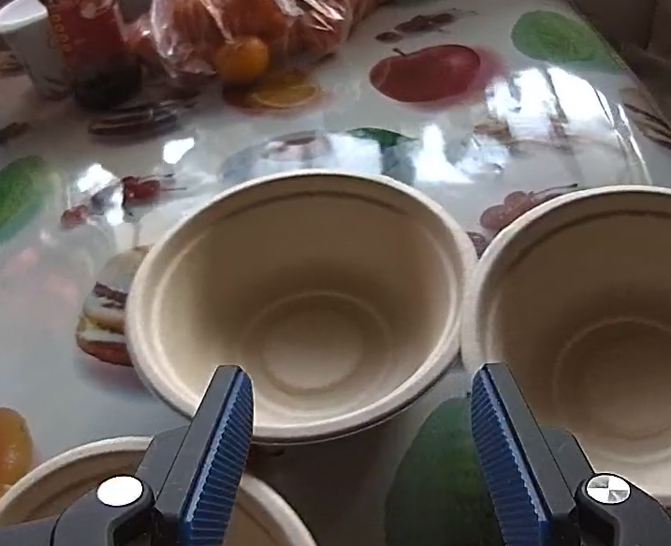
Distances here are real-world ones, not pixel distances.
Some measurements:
(1) Now find how far pixel (255, 129) is from pixel (111, 475).
Solution: 26.3 centimeters
(2) Now find how far pixel (547, 377) is from pixel (295, 504).
Solution: 10.7 centimeters
(3) Now find how far pixel (200, 25) is from pixel (557, 531).
Solution: 42.6 centimeters
